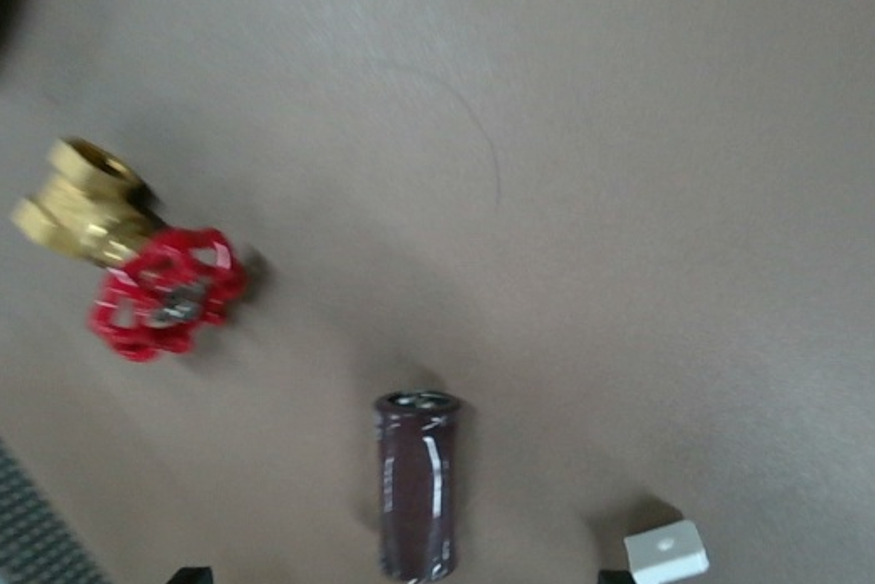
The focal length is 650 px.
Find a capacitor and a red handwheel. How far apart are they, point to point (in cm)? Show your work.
Capacitor: at (418, 487), depth ≈ 22.1 cm
Red handwheel: at (136, 265), depth ≈ 18.9 cm
Offset in the image plane ≈ 10.8 cm
Depth offset = 22.1 - 18.9 = 3.2 cm
Distance = √(offset in the image plane² + depth offset²) = √(10.8² + 3.2²) = 11.3 cm
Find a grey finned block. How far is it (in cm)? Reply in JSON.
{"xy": [5, 512], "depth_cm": 24.4}
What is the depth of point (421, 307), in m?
0.230
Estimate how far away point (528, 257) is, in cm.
22.3
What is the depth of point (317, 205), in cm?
22.6
